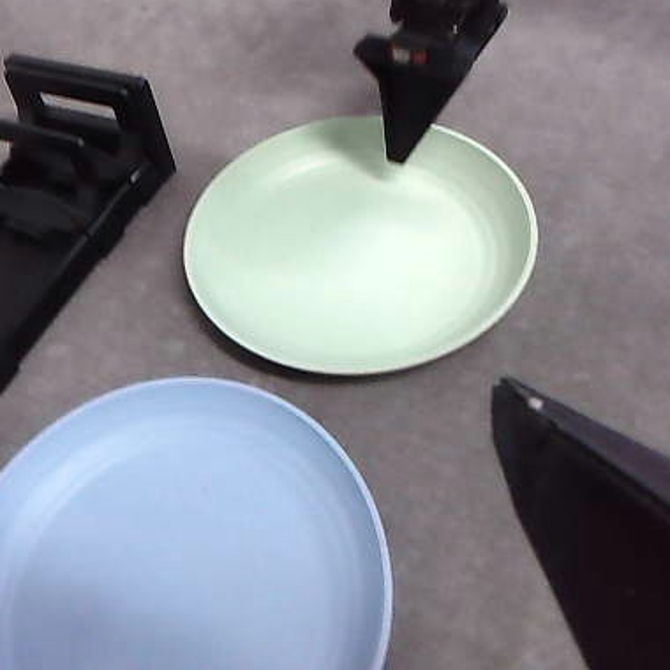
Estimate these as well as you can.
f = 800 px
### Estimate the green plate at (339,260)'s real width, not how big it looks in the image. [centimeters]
20.0 cm.

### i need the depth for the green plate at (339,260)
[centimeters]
47.6 cm.

